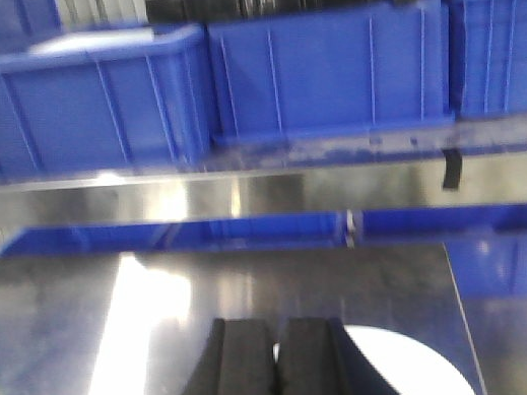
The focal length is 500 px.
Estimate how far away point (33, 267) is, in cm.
66.2
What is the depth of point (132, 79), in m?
0.639
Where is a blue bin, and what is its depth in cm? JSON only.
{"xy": [502, 28], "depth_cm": 65.6}
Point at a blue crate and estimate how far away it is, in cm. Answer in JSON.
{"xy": [355, 69], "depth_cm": 69.7}
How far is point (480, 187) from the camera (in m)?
0.556
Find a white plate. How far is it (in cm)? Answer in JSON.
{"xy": [418, 372], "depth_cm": 40.9}
